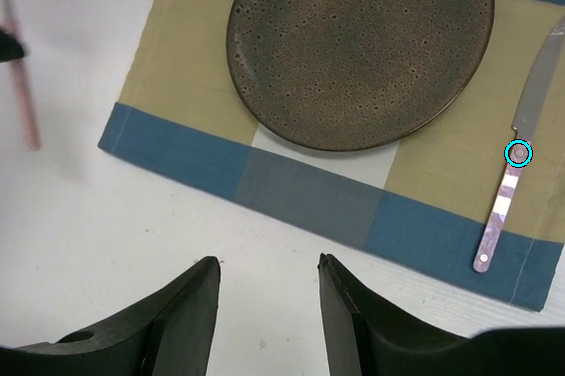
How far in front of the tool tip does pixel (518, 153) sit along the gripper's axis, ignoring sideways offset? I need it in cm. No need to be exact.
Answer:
16 centimetres
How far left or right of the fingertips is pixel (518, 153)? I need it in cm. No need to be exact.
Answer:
right 20 centimetres
